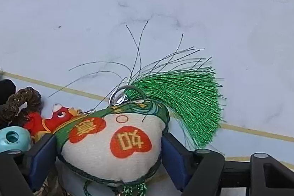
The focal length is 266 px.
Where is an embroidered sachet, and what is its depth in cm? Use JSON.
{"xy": [114, 148], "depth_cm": 12.5}
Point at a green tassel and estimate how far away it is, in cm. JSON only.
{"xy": [181, 98], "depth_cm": 19.7}
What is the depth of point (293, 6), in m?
0.231
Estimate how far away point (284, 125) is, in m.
0.173
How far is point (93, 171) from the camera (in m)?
0.124
